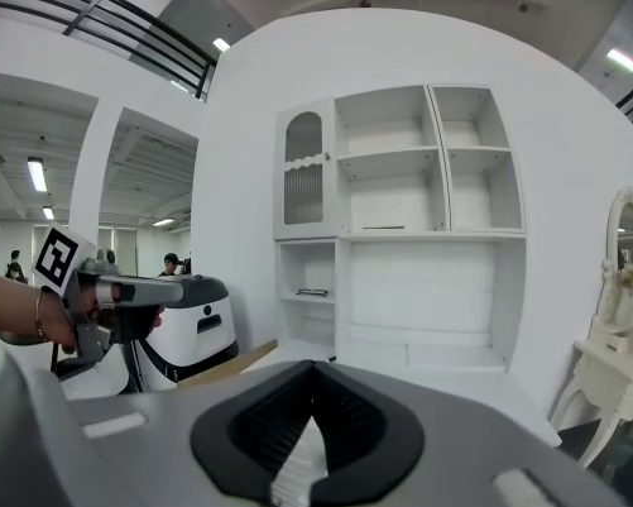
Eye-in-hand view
Pick the farther one: pixel x=212, y=306 or pixel x=196, y=214.
=> Pixel x=196, y=214.
Tell me how far into the scene pixel x=162, y=350 sits, measured from the camera. Give it in centimetres. A rough figure will do.
=> 69 centimeters.
So how far away from us is pixel x=460, y=118 in this picture in centimetres? A rough figure will do.
=> 71 centimeters.
